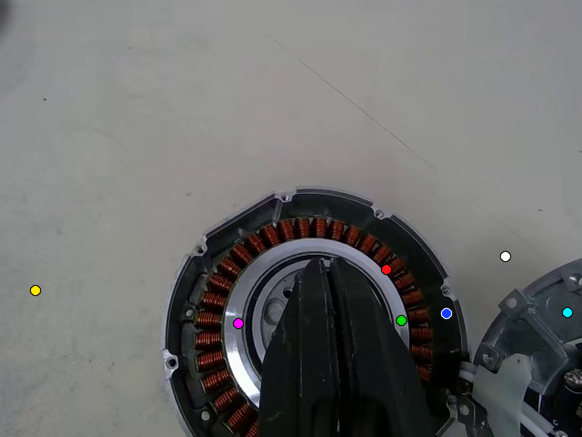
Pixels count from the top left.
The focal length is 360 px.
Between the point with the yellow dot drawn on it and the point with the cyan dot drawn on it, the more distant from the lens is the point with the yellow dot drawn on it.
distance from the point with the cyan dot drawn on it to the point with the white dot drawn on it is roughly 6 cm
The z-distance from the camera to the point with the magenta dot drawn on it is 10 cm.
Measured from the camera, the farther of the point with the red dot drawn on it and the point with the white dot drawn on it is the point with the white dot drawn on it.
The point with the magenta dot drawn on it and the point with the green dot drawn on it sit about 5 cm from each other.
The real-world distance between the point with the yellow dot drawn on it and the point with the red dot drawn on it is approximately 11 cm.
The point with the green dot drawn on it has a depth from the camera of 10 cm.
